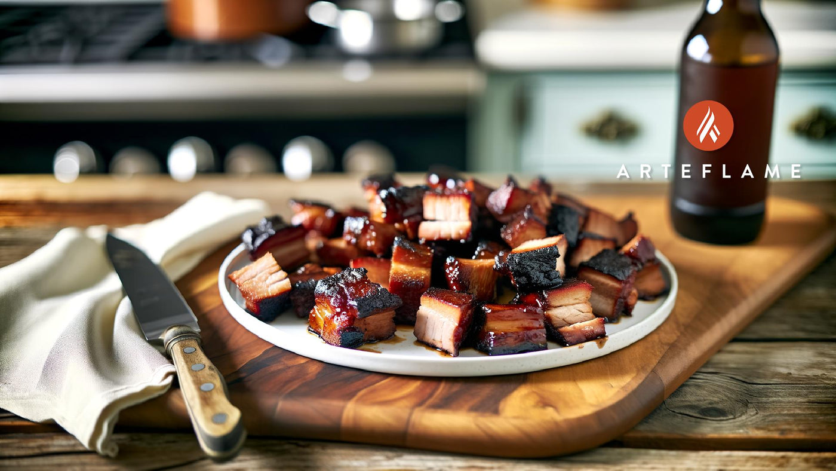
How far is the knife @ x=179, y=347 located from the white ceramic plate @ x=428, y=358 (cm)? Number only. 15.1
What's the extra depth of the cabinet drawer knob @ x=610, y=127 beyond the white ceramic plate @ x=428, y=358 (cm)? Number only. 73.9
Checking: how far is the cabinet drawer knob @ x=610, y=127 from the charred pork cube @ x=352, y=309 (cm)? Number only. 79.3
